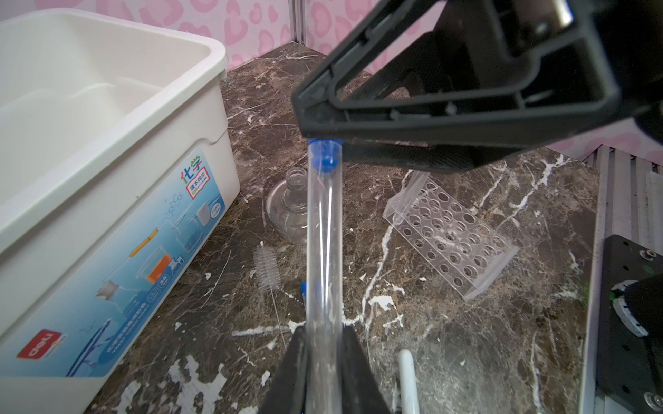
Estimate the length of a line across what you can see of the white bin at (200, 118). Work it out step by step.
Actual span ≈ 30.6 cm
Edge pixels: (119, 20), (119, 361)
Span in the image = 361 - 20 = 341 px
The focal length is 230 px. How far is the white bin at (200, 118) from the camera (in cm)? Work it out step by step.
Depth = focal length · actual span / span in the image = 230 · 30.6 / 341 = 20.6 cm
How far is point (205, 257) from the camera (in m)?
0.281
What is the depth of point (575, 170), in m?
0.383
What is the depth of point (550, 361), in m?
0.231
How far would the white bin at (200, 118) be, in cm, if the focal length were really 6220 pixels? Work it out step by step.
Depth = focal length · actual span / span in the image = 6220 · 30.6 / 341 = 558.2 cm
